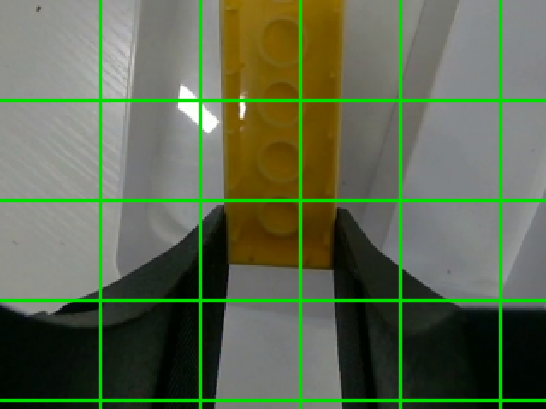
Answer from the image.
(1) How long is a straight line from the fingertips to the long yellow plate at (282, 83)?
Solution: 0.046 m
